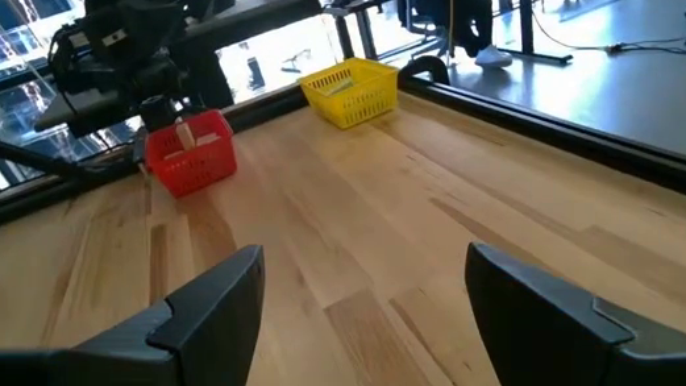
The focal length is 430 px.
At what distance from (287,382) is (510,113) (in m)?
0.374

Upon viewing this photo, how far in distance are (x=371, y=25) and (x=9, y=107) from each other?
266.3 cm

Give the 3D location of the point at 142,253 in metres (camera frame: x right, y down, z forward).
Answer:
(-0.216, 0.065, 0.455)

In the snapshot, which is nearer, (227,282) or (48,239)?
(227,282)

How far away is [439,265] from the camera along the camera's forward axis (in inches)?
12.95

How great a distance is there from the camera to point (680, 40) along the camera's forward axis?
2.777 meters

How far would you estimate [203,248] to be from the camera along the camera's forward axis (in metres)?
0.434

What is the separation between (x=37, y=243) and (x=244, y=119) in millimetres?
353

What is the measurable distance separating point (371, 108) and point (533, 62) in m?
3.020

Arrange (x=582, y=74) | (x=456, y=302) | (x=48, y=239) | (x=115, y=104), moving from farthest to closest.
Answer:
(x=582, y=74) → (x=115, y=104) → (x=48, y=239) → (x=456, y=302)

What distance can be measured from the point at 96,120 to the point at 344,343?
2.247 feet

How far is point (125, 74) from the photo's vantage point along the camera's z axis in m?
0.603

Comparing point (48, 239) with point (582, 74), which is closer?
point (48, 239)

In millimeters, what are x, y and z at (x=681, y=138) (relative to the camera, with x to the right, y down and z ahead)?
(1488, -238, 1912)

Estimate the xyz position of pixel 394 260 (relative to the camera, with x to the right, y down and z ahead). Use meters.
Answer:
(0.041, 0.054, 0.346)

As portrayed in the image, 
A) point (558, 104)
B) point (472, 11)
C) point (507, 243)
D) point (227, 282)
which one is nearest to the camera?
point (227, 282)

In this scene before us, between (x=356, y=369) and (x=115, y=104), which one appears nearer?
(x=356, y=369)

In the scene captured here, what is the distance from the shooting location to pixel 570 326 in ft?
0.223

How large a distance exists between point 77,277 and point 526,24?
3530 millimetres

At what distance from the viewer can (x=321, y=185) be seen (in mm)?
487

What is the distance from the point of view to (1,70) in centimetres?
277.2

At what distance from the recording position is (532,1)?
3174 mm

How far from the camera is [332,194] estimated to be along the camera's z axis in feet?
1.519
